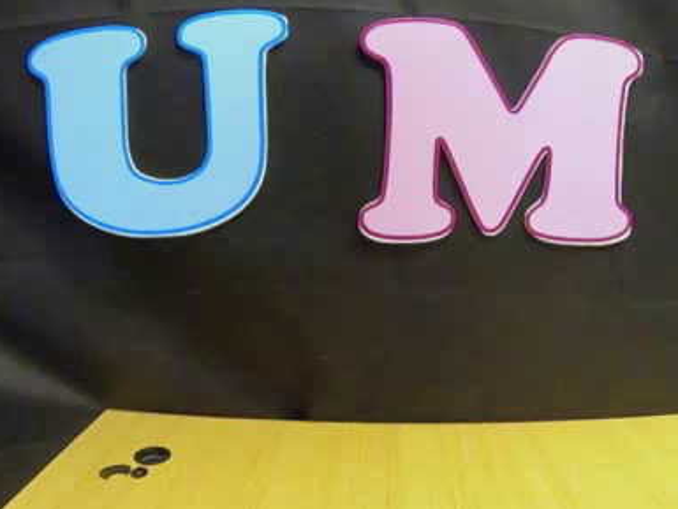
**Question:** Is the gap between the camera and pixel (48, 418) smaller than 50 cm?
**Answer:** nope

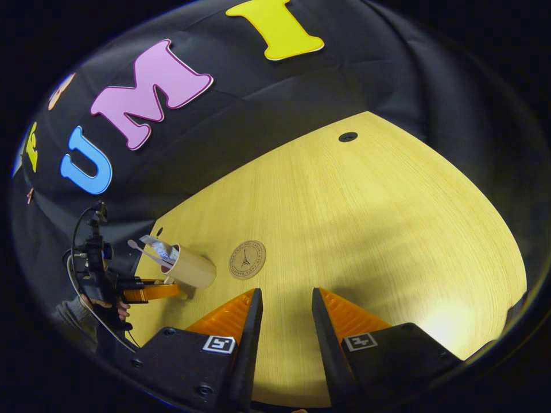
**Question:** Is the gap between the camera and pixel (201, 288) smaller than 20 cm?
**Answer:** nope

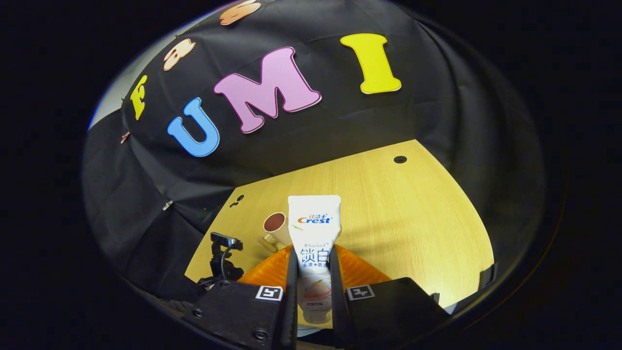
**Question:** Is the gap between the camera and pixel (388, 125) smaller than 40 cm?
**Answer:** nope

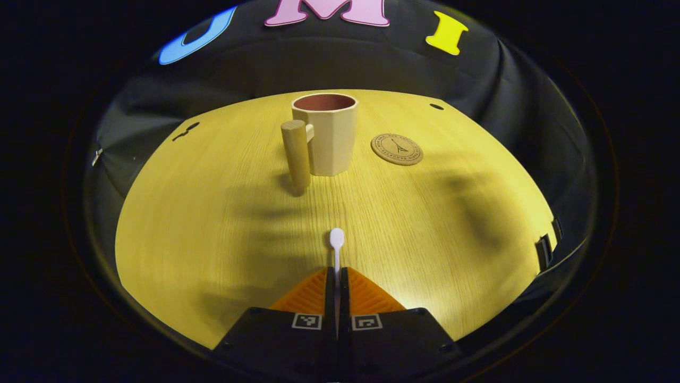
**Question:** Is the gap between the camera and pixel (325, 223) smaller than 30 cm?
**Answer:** yep

